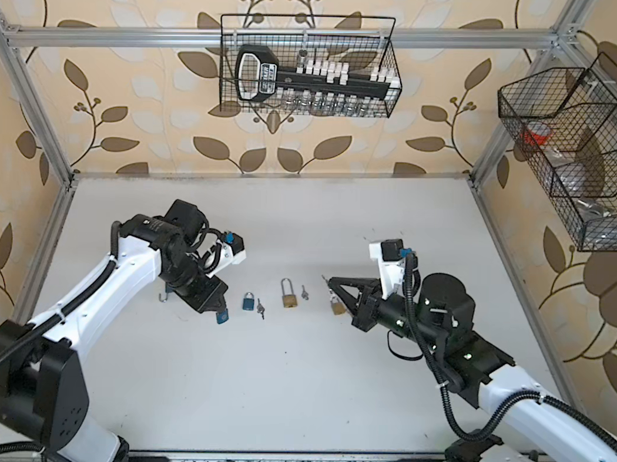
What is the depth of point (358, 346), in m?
0.890
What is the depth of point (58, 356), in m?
0.432
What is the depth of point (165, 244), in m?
0.591
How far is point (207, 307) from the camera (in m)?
0.709
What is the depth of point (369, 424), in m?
0.835
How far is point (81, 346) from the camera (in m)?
0.468
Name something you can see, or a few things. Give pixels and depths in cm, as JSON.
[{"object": "large brass padlock", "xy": [289, 300], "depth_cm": 97.3}, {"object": "back black wire basket", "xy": [348, 67], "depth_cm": 83.0}, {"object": "black socket tool set", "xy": [314, 86], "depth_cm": 85.4}]
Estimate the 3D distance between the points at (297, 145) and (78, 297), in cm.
82.7
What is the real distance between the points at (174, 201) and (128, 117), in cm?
51.7
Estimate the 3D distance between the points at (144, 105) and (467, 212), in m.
0.889
